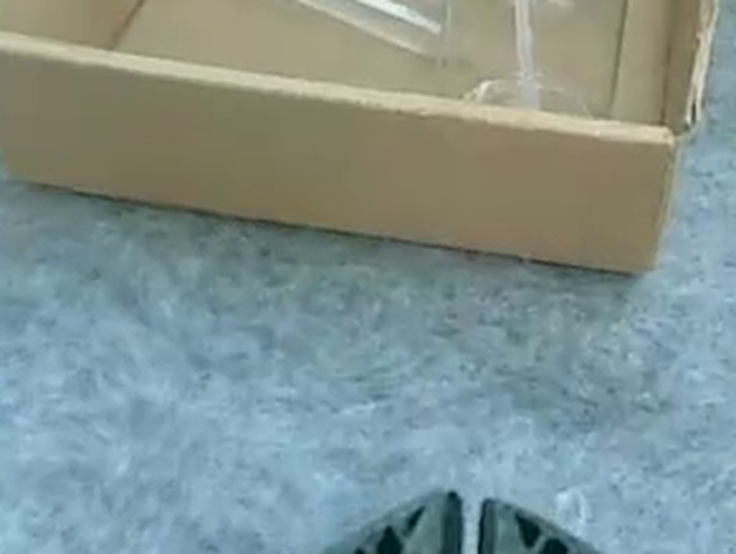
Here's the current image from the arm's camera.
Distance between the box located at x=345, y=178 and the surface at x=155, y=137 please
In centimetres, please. 4.0
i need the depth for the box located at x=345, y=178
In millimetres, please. 248
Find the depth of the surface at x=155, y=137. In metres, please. 0.252
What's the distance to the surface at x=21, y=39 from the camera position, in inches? 9.8
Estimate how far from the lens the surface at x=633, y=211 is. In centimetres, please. 23.7
